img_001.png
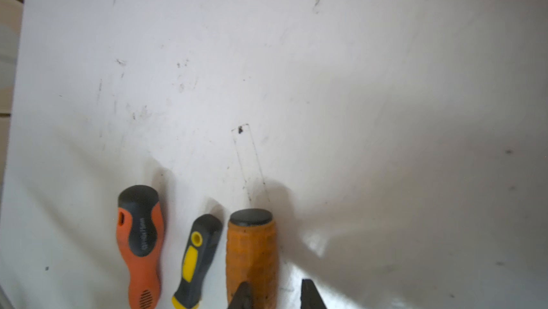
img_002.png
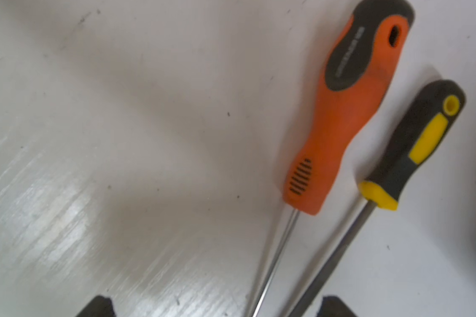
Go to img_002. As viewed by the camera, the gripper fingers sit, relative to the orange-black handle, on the left.
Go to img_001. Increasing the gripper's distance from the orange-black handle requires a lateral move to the right.
